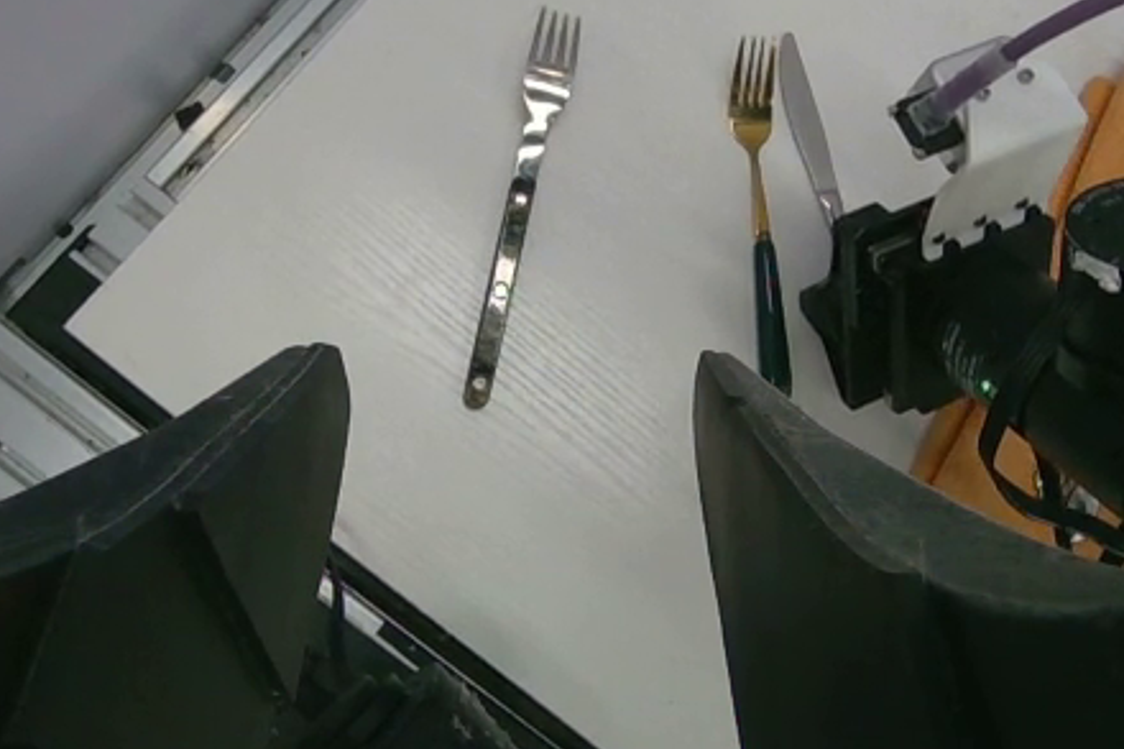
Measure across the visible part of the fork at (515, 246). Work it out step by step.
Real size ≈ 20.9 cm
Edge pixels: (487, 403), (559, 13)
Size in the image = √((559 − 487)² + (403 − 13)²) = 397 px
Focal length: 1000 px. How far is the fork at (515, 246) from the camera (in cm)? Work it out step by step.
Distance from the camera = focal length × real size ÷ size in the image = 1000 × 20.9 ÷ 397 = 52.6 cm
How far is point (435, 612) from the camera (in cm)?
45.9
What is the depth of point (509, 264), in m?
0.493
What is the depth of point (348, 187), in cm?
50.0
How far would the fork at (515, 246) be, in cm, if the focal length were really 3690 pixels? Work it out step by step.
Distance from the camera = focal length × real size ÷ size in the image = 3690 × 20.9 ÷ 397 = 194.3 cm
